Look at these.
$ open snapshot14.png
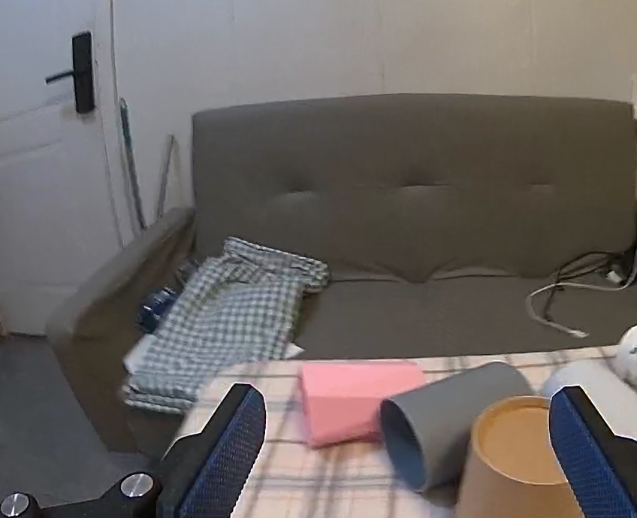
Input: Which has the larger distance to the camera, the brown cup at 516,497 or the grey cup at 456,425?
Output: The grey cup
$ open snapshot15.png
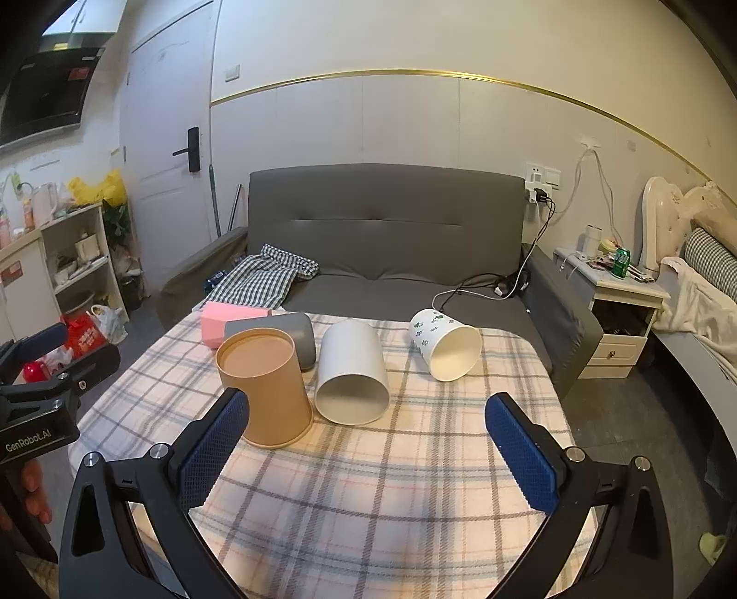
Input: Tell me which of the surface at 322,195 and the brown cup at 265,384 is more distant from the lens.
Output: The surface at 322,195
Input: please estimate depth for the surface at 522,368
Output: Around 33.4 cm
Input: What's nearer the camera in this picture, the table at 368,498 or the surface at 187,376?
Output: The table at 368,498
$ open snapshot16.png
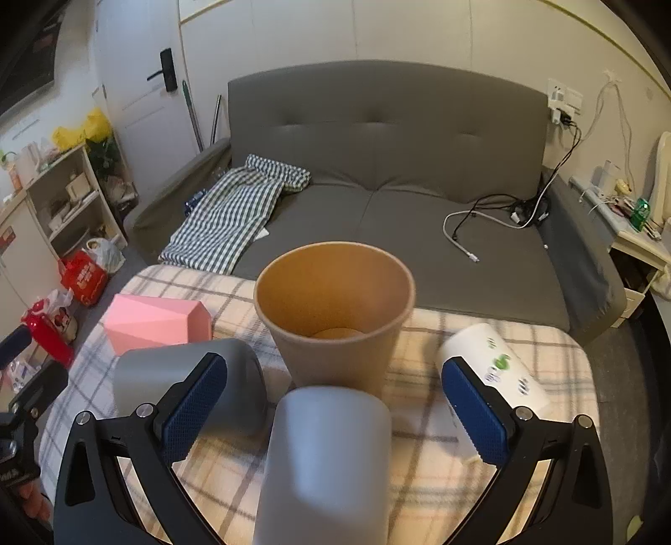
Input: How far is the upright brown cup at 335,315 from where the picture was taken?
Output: Around 20.7 cm
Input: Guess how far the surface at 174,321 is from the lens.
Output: Around 17.5 cm
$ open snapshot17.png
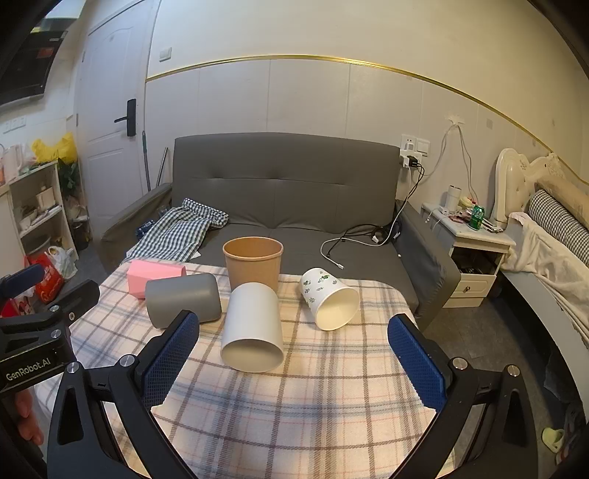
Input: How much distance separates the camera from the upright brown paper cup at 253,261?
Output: Around 29.6 cm
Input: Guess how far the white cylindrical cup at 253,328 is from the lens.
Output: Around 22.4 cm
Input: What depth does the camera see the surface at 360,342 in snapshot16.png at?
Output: Around 11.4 cm
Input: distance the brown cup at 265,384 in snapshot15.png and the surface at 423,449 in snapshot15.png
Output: Around 15.4 cm
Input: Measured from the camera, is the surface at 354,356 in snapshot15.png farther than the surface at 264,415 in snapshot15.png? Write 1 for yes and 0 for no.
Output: 1
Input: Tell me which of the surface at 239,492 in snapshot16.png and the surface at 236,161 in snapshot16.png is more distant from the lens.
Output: The surface at 236,161 in snapshot16.png
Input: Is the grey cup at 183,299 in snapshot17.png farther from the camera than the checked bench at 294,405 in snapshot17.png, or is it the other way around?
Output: The grey cup
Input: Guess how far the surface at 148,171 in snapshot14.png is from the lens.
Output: Around 132.4 cm
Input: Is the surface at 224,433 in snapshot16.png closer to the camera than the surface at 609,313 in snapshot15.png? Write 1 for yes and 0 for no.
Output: 1
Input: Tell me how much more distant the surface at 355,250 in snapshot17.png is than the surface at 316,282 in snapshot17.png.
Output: Around 60.8 cm
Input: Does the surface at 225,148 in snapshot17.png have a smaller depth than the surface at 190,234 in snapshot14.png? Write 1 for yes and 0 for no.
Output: 1
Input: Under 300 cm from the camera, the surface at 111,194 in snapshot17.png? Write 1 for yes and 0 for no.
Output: 1
